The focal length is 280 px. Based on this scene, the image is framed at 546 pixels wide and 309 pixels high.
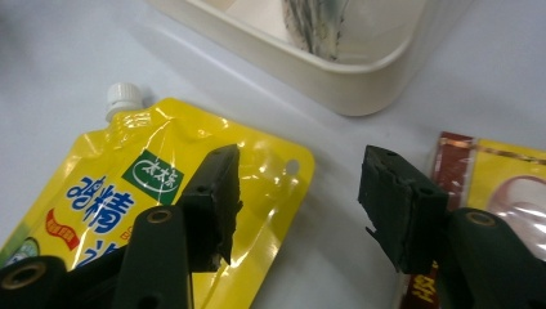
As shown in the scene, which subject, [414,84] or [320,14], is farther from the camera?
[414,84]

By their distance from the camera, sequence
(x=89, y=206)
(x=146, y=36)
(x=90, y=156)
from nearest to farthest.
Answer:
(x=89, y=206) < (x=90, y=156) < (x=146, y=36)

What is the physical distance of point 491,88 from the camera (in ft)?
0.424

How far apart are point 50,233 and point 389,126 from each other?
17.9 centimetres

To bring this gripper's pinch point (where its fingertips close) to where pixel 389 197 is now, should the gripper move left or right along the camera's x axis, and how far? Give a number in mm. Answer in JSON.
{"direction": "right", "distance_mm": 24}

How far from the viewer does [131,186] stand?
143mm

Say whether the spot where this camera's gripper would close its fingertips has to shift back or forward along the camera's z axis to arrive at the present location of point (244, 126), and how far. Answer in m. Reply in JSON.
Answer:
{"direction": "forward", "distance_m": 0.025}

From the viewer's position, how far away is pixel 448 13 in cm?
14.1

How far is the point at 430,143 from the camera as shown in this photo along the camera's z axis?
0.420ft

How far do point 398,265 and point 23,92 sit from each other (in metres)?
0.298

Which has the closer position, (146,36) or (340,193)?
(340,193)

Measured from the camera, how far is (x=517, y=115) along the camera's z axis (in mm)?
122

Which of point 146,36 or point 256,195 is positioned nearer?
point 256,195

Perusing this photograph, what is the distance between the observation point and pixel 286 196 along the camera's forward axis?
115 mm

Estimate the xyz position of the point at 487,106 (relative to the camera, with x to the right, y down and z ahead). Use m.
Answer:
(0.098, -0.022, 0.127)

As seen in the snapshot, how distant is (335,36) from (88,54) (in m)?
0.222

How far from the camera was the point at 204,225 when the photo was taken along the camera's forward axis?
70 mm

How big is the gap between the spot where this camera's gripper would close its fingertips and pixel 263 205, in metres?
0.021

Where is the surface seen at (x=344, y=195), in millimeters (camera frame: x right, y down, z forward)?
(34, 19, 131)

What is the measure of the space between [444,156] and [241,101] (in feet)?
0.358

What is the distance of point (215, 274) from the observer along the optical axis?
0.116 meters

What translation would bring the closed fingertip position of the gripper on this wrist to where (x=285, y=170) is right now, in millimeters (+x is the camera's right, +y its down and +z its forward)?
(-3, 0, 7)

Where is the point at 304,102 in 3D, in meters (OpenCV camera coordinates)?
(0.018, -0.028, 0.154)

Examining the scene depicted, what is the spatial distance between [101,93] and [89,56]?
0.046 meters

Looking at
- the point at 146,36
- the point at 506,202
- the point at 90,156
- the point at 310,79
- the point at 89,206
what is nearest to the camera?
the point at 506,202

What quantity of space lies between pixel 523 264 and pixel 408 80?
0.106m

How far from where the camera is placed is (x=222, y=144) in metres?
0.140
